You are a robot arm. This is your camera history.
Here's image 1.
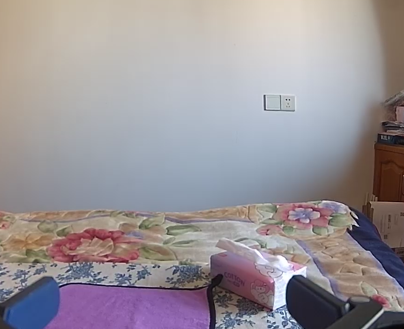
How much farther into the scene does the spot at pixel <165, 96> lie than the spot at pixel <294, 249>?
1.01 m
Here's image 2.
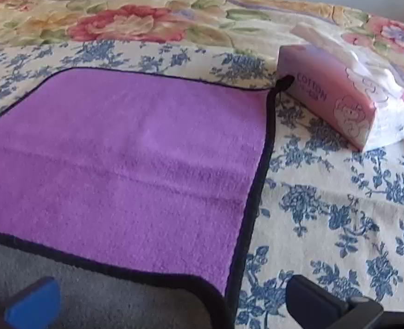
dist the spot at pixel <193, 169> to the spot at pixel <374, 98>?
0.19 m
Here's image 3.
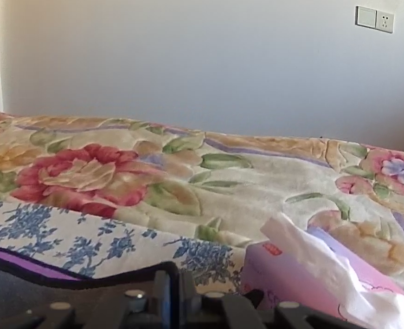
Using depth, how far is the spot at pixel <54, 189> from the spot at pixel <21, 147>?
0.27 m
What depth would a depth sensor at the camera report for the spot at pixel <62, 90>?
1.69 m
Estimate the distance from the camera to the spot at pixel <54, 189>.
0.52 m
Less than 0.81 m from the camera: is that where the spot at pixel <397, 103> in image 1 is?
No
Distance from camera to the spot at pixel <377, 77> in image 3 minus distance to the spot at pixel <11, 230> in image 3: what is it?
0.96 m
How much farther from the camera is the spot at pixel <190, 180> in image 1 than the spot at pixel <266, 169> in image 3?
1.24 m
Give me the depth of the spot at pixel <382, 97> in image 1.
1.82 m
